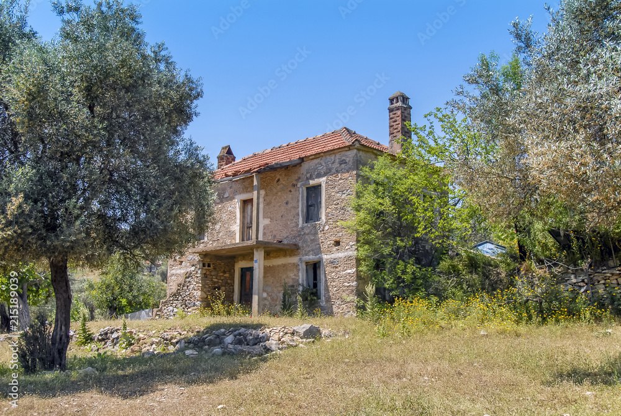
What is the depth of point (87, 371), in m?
9.31
